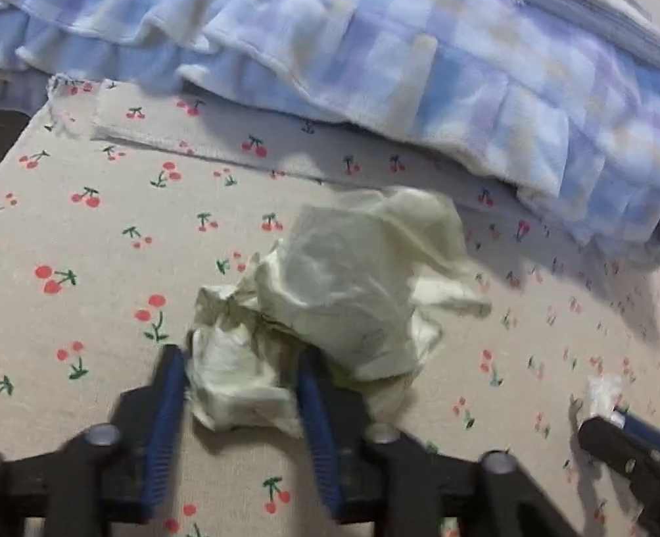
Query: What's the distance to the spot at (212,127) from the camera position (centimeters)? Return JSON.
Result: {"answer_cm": 20.1}
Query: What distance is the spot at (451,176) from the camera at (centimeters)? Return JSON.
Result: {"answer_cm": 24.7}
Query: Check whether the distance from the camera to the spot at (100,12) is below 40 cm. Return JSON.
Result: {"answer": true}
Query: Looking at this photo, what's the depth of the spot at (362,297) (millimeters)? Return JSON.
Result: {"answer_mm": 98}
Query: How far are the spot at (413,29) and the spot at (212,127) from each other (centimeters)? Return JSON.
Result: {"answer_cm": 12.2}
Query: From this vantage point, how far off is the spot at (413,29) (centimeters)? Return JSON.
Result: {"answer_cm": 18.2}
